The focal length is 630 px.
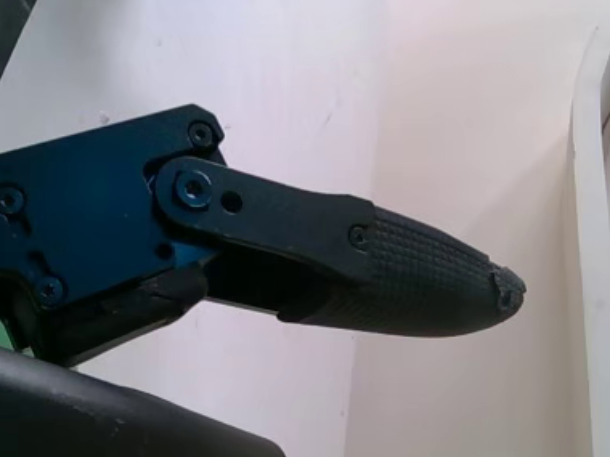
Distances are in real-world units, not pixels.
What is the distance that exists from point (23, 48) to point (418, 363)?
0.53 metres

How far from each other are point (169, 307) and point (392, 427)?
60.8 centimetres

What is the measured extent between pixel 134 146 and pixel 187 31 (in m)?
0.32

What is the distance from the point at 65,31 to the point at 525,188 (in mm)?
604

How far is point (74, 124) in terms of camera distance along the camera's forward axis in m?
0.28

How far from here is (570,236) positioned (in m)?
0.68

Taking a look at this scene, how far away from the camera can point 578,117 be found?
694mm

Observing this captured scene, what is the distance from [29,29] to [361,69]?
0.54 meters

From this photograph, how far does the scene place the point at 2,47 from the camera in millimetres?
235

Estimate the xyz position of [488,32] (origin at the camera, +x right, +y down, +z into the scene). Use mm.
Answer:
(235, -252, 877)

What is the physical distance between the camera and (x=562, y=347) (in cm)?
64.7

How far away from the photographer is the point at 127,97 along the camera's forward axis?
321mm

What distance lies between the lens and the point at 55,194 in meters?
0.08

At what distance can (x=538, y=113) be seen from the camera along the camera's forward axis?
802mm

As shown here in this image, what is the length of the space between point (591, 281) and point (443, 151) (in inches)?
10.68

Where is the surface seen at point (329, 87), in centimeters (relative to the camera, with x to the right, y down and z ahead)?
(2.2, -13.8, 64.4)

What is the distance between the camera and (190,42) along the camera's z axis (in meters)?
0.39

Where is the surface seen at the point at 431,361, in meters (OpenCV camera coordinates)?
(0.131, 0.141, 0.673)
